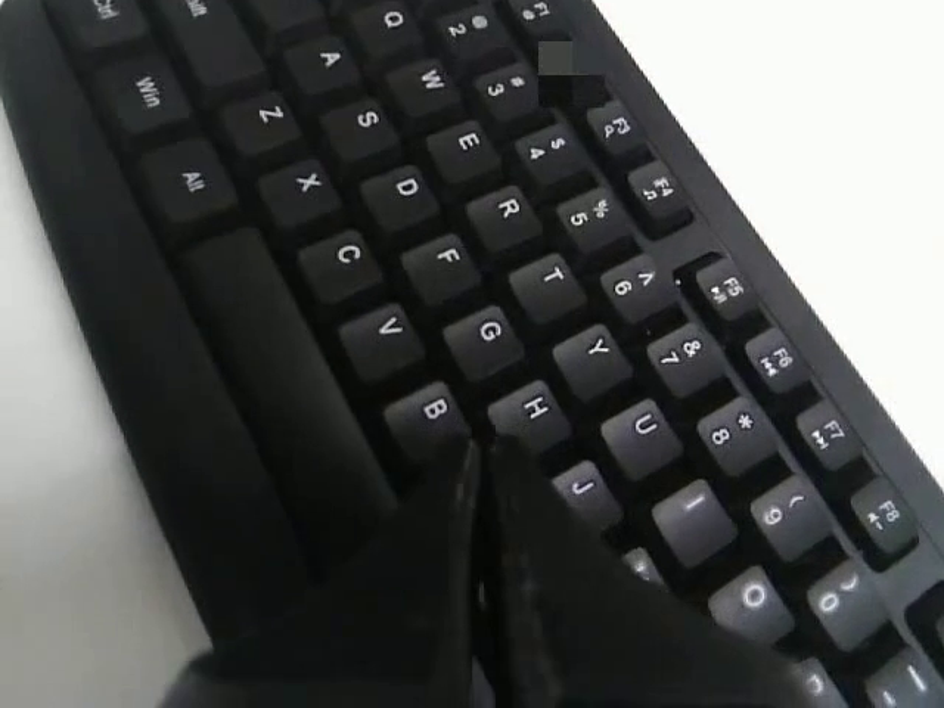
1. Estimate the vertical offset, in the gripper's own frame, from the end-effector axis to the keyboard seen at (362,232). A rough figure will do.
37 millimeters up
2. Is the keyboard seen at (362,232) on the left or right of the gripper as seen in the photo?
left
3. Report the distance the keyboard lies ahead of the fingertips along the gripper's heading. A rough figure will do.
54 millimeters
